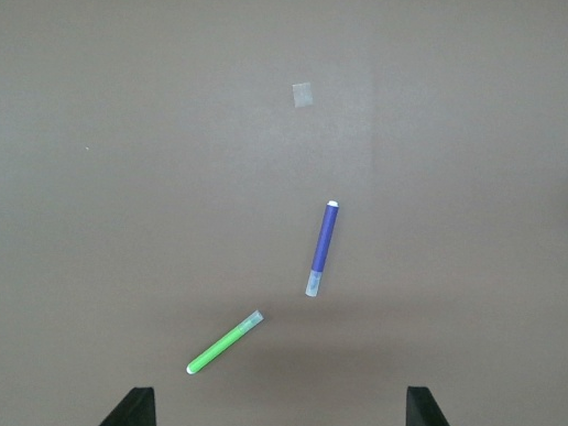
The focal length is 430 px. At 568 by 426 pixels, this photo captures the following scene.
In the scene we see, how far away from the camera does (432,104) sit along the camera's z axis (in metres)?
0.559

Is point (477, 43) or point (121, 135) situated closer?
point (477, 43)

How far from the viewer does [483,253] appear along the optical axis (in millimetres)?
562

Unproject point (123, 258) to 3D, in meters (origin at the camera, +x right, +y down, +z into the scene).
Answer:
(-0.224, 0.064, 0.608)

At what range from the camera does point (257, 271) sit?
0.592 m

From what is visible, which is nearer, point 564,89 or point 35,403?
point 564,89

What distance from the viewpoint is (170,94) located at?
59.0 centimetres

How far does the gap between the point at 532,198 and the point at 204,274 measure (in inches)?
18.04

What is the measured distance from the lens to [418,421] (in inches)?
4.97

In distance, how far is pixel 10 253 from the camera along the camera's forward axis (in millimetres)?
623

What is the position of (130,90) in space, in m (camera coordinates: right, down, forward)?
(-0.206, -0.164, 0.595)

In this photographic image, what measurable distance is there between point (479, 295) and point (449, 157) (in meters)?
0.193

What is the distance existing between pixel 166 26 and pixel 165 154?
167 mm

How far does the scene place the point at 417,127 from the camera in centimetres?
56.2

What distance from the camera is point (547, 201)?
551 millimetres

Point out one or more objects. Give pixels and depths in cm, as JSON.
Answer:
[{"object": "purple pen", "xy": [324, 248], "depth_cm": 57.4}, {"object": "green pen", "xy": [225, 342], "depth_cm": 58.9}]

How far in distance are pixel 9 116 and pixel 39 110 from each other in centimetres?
4.3
